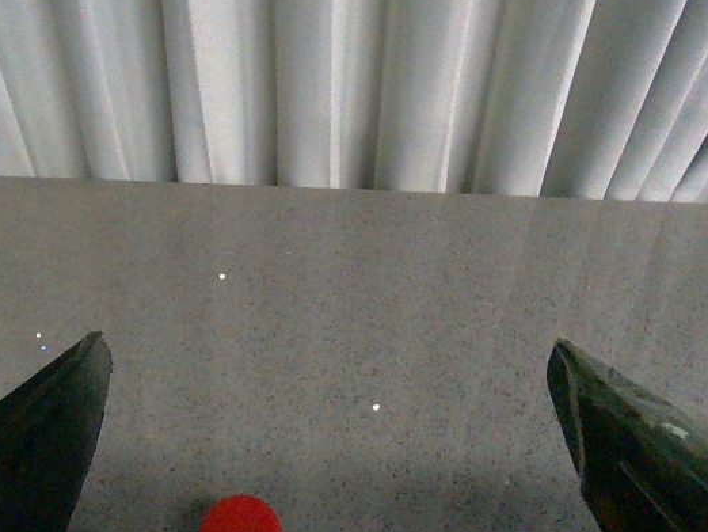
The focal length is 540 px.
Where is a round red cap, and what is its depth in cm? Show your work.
Location: (238, 529)
Opposite edges: (200, 525), (281, 525)
Apparent span = 281 − 200 = 81 px
Real span ≈ 3.7 cm
Depth = focal length × real span ÷ apparent span = 540 × 3.7 ÷ 81 = 24.7 cm
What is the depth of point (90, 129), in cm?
67.4
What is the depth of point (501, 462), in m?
0.347
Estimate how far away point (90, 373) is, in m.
0.090
